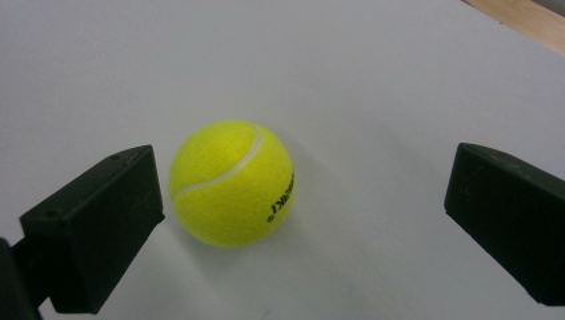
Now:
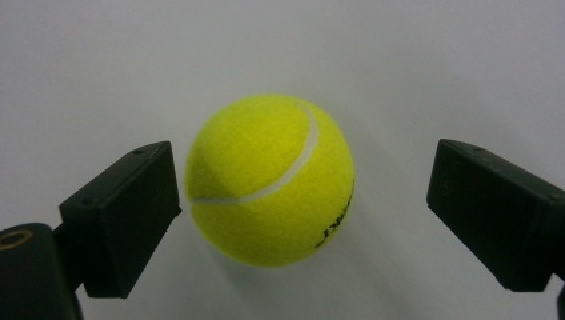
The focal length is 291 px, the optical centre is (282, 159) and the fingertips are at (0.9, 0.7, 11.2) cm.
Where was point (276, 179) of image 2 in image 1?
[233, 167]
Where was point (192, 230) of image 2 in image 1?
[175, 225]
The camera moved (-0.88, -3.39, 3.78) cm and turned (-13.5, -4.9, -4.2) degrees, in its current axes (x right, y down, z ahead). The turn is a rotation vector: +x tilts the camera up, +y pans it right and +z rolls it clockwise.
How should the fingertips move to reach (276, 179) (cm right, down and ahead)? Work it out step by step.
Same point in image 1: (233, 167)
Lens distortion: small
Corrected for the turn = (233, 167) rotated by (13.5, 4.9, 4.2) degrees = (260, 95)
Parallax in y = 95 - 179 = -84 px
Pixels from centre = 95 - 159 = -64 px
Depth = (focal length * move down - pixels from centre * move ahead) / parallax = (291 * (-3.39) - (-64) * 3.78) / (-84) = (-986.49 - (-241.92)) / (-84) = -744.57 / (-84) = 8.9 cm
Right of the camera = (x - centre x) * depth / focal length = (276 - 282) * 8.9 / 291 = -0.2 cm
Down from the camera = (y - centre y) * depth / focal length = (179 - 159) * 8.9 / 291 = 0.6 cm
From the fingertips = (right, down, depth) - fingertips = (-0.2, 0.6, 8.9) - (0.9, 0.7, 11.2) = (-1.1, -0.1, -2.3) cm
If I closed now, would that point be between the fingertips? yes
